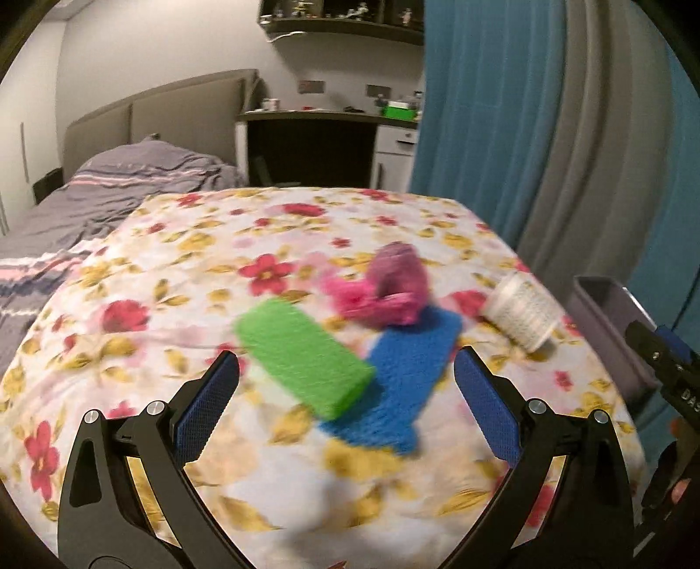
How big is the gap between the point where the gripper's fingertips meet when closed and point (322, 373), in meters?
0.060

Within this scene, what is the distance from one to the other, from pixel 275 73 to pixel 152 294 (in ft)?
5.876

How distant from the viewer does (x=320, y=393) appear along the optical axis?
0.167 metres

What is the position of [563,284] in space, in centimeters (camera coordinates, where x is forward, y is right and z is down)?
(46.4, 50.2, 1.3)

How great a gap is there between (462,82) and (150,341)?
115.4 cm

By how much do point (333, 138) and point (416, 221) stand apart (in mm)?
1104

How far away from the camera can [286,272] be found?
32.3cm

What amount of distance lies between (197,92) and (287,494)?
1.889m

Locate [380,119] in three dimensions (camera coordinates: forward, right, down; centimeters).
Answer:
(116.2, 17.2, -79.9)

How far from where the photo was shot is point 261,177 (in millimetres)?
1456

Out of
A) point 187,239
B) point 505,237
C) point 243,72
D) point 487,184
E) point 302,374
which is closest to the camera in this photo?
point 302,374

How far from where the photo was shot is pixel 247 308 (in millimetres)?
267

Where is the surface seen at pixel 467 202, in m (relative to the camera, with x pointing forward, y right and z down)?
(0.834, 0.424, -0.264)

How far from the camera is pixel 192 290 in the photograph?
0.278 meters

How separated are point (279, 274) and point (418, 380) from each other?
0.203 meters

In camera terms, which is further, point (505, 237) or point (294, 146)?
point (294, 146)

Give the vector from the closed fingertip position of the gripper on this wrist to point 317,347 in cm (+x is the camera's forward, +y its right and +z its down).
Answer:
(6.9, -2.2, 1.8)

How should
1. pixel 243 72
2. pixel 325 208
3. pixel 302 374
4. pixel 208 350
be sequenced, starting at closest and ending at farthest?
pixel 302 374
pixel 208 350
pixel 325 208
pixel 243 72

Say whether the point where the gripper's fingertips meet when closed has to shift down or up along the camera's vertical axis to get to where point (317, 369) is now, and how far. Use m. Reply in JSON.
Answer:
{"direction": "down", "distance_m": 0.030}

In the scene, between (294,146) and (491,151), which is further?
(294,146)

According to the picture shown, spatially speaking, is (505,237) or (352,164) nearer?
(505,237)

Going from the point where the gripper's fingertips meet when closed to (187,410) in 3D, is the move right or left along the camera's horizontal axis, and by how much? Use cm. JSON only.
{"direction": "left", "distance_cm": 5.0}

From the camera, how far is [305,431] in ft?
0.559

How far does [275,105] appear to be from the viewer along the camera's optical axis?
1.184m

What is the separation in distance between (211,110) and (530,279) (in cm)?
173.8

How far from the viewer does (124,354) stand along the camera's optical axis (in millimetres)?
189

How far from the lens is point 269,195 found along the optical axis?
1.770 ft
